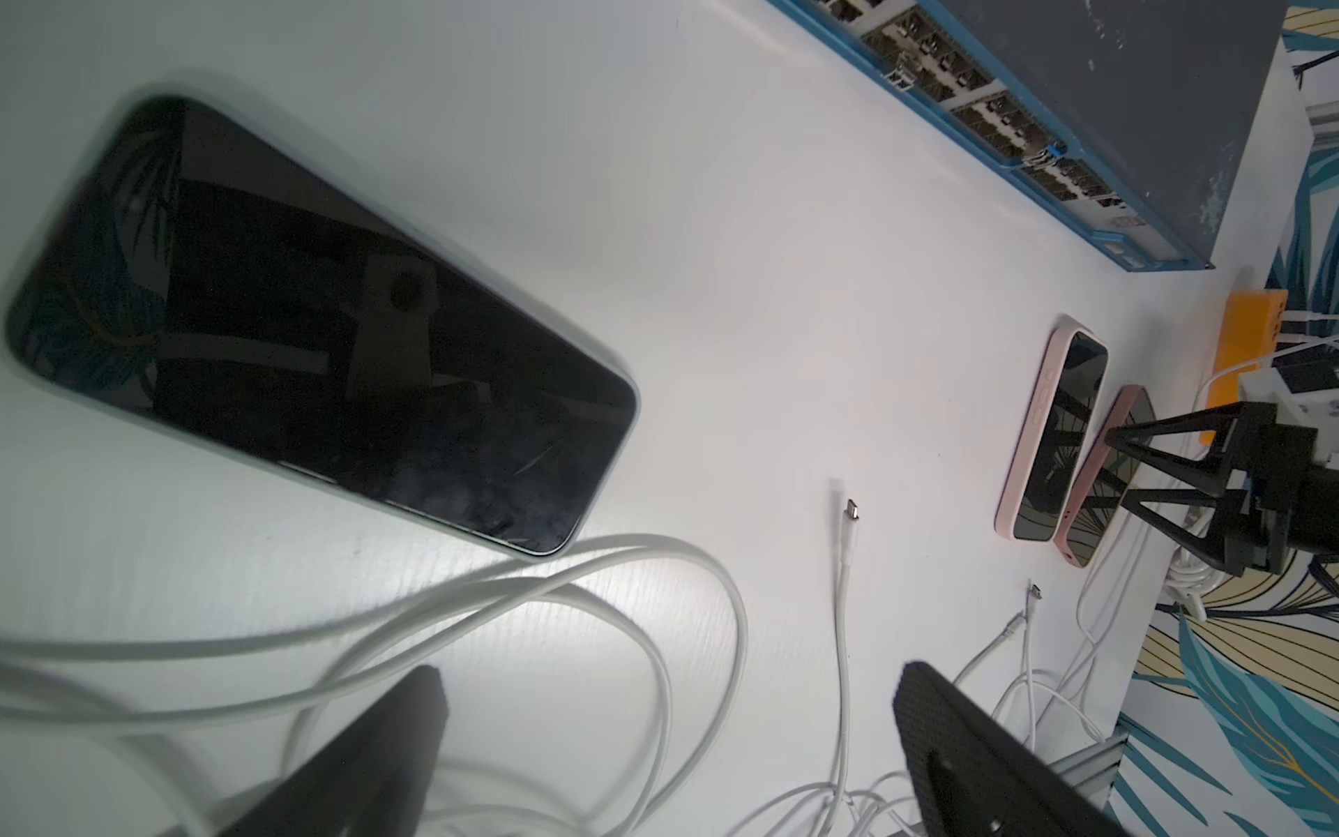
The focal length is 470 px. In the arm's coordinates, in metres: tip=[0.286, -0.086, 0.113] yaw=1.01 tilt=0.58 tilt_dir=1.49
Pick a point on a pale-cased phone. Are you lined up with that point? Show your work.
Pale-cased phone: pixel (319, 326)
Going straight down, the gripper lands at: (546, 518)
Offset right in the picture ≈ -0.058 m
Offset up in the picture ≈ 0.065 m
Picture right, in the arm's axes = (cos(yaw), sin(yaw)) = (cos(1.01), sin(1.01)) = (0.532, 0.847)
Picture up, in the arm's axes = (-sin(yaw), cos(yaw)) = (-0.847, 0.532)
Move = offset right × picture right + offset up × picture up = -0.058 × (0.532, 0.847) + 0.065 × (-0.847, 0.532) = (-0.086, -0.015) m
Goal = tip + move = (0.286, -0.086) + (-0.086, -0.015) = (0.200, -0.101) m
Length of the move = √((-0.086)² + (-0.015)²) = 0.087 m
Lined up (within 0.02 m)? 0.087 ≥ 0.02, so no
